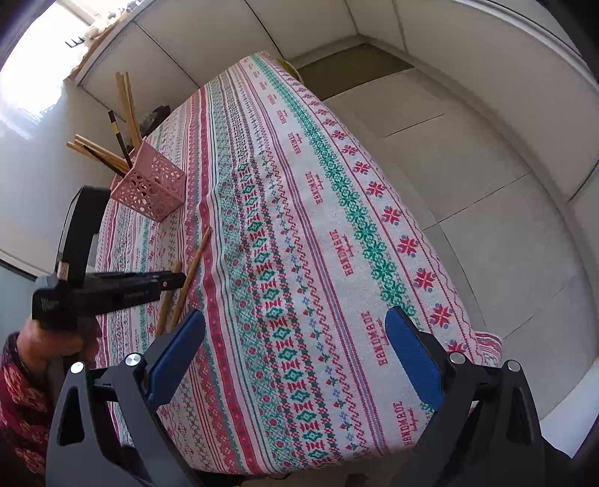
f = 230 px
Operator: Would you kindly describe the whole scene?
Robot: A table covered with a patterned cloth in red, green and white stands on a grey tiled floor, surrounded by pale panels. A pink basket-like container with sticks in it sits on the cloth, and a couple more sticks lie nearby. A hand is at the left edge beside a black device, and two gripper fingers with blue pads reach in from the bottom.
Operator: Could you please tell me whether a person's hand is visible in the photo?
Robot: Yes, at the left edge.
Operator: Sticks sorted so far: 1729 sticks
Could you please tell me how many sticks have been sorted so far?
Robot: 1729 sticks
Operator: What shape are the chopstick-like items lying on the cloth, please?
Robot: Long, thin and straight.
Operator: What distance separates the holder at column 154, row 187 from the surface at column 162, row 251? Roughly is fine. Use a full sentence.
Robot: Between the holder at column 154, row 187 and the surface at column 162, row 251, the distance is 9 cm.
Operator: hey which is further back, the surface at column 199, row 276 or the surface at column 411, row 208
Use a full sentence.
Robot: Of the surface at column 199, row 276 and the surface at column 411, row 208, the one with the larger depth is the surface at column 411, row 208.
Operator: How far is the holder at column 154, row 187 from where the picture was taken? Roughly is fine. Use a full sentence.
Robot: The holder at column 154, row 187 appears at a camera distance of 27 cm.
